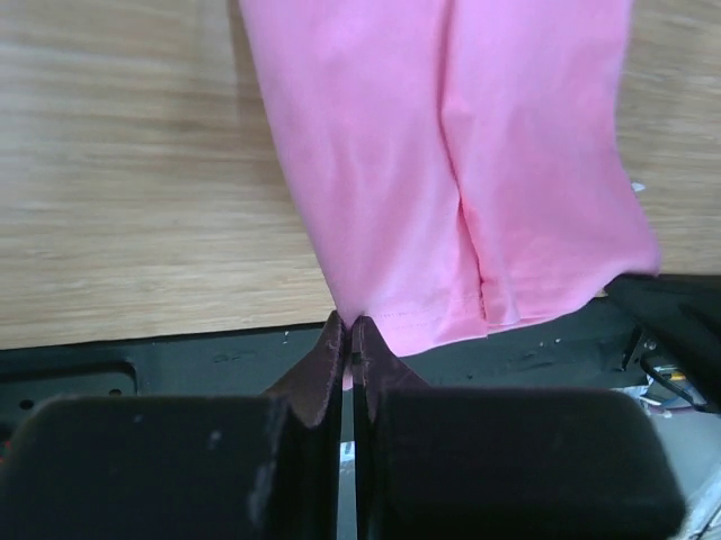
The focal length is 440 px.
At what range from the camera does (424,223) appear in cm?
22.9

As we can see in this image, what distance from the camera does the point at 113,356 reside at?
237mm

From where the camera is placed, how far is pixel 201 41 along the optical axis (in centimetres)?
18.7

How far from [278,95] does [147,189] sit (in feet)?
0.250

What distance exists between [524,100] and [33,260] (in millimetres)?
257

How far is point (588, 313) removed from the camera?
36.9 centimetres

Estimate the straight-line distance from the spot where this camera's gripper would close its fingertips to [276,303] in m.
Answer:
0.119

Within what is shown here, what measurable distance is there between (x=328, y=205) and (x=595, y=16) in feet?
0.597

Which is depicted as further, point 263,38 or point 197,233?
point 197,233

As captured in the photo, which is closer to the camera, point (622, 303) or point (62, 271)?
point (62, 271)

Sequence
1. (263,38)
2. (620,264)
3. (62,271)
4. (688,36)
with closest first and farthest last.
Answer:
(263,38)
(62,271)
(620,264)
(688,36)

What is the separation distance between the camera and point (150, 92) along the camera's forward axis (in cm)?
18.9

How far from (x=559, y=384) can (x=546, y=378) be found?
19 mm

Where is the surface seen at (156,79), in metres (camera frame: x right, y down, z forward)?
(-0.088, -0.083, 0.188)

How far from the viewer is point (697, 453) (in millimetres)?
587

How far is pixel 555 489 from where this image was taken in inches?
1.18

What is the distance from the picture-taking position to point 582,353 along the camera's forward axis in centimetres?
39.0

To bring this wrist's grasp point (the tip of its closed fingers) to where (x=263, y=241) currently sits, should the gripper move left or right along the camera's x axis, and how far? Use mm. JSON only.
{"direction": "left", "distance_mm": 50}

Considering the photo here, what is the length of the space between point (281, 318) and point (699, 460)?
2.155ft

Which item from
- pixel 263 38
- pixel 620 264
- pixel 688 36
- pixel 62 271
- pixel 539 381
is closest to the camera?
pixel 263 38

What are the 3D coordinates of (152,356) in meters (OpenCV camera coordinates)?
(-0.116, 0.047, 0.245)

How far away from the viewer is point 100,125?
18.8cm

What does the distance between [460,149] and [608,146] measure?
0.305 feet

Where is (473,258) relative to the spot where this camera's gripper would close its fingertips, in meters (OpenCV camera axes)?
(0.063, -0.026, 0.086)

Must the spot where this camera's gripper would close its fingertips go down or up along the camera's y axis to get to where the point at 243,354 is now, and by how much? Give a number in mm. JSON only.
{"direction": "down", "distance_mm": 31}

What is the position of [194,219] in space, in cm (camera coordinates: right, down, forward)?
(-8.4, -2.6, 22.1)

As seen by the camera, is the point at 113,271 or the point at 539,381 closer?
the point at 113,271
